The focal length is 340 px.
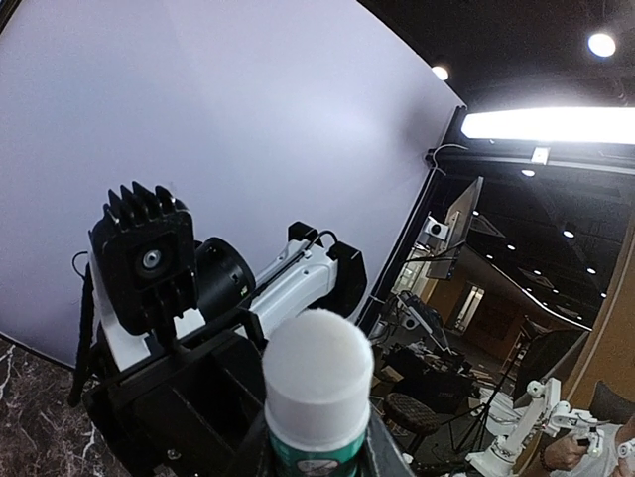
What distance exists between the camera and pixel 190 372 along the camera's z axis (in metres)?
0.140

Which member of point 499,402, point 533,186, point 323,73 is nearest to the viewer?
point 323,73

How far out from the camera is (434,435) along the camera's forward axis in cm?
275.9

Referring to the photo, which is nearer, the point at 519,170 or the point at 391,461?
the point at 391,461

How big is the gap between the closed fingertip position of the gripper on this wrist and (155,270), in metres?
0.078

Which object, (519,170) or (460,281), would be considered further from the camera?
(460,281)

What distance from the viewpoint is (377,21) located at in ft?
2.181

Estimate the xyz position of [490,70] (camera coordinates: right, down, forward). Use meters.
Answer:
(1.430, -1.336, 2.198)

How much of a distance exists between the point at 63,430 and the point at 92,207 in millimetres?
386

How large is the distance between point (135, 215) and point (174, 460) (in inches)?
3.92

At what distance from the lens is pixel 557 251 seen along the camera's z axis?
4.101 meters

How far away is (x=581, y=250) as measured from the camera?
356.2cm

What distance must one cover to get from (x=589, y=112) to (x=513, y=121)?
0.153 m

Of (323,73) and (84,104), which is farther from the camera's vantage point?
(323,73)

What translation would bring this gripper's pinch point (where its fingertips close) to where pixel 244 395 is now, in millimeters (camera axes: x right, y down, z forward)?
(-30, 12, 42)

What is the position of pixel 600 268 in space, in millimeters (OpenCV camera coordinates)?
(4019, 400, 3487)

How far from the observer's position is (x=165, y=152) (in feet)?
1.861

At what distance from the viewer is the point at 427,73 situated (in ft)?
2.421

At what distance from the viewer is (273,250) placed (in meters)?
0.684

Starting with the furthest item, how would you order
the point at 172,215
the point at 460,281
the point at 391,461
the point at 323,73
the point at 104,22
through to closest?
the point at 460,281
the point at 323,73
the point at 104,22
the point at 172,215
the point at 391,461

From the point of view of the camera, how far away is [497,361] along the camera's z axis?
13.858 ft

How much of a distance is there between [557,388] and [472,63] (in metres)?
2.482

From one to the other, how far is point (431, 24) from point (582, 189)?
227.1 cm

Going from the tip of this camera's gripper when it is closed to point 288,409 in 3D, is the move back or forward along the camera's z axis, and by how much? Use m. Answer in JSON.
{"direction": "back", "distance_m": 0.034}

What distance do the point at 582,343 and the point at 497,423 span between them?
2142 millimetres

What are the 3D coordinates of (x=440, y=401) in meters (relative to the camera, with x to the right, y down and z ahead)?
(1.474, 1.825, 3.357)

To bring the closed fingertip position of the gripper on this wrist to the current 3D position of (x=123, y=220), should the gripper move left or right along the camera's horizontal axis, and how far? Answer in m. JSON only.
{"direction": "left", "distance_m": 0.067}
